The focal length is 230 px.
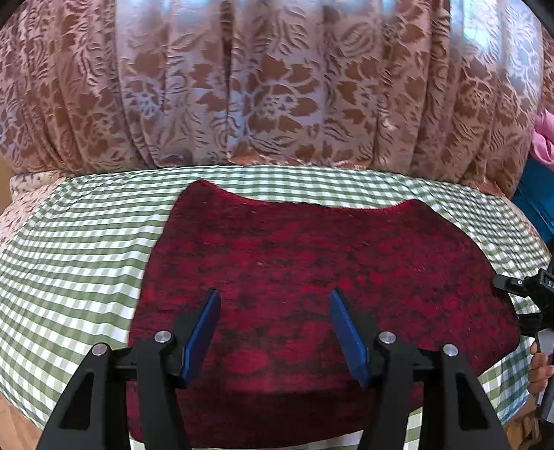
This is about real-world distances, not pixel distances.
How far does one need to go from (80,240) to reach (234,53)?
43.8cm

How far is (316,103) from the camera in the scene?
17.10 inches

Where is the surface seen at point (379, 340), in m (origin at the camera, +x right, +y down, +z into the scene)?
(0.037, 0.041, 0.069)

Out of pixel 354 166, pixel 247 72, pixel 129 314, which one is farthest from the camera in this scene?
pixel 354 166

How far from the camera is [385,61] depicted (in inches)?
14.02

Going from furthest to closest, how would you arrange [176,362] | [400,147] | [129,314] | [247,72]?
1. [400,147]
2. [247,72]
3. [129,314]
4. [176,362]

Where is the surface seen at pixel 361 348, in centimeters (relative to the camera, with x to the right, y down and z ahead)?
(3.1, 4.3, 6.9)

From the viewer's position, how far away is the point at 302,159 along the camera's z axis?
1.795ft

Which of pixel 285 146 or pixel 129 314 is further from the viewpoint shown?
pixel 285 146

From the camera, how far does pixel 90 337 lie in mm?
166

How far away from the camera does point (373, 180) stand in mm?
476

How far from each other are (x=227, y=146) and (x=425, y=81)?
1.493 feet

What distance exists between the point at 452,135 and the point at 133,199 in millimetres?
802

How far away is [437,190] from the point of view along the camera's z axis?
478 millimetres

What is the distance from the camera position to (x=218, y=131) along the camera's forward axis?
45.9 centimetres

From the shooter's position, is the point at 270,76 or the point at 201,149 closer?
the point at 270,76

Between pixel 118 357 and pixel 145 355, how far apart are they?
0.049 feet

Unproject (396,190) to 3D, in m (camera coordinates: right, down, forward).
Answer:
(0.262, -0.077, 0.450)

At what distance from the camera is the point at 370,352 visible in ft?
0.218

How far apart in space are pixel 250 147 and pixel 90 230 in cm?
39.7

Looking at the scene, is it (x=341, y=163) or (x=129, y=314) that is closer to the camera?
(x=129, y=314)

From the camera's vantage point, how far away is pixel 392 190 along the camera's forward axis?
1.476ft

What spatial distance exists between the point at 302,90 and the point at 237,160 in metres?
0.211
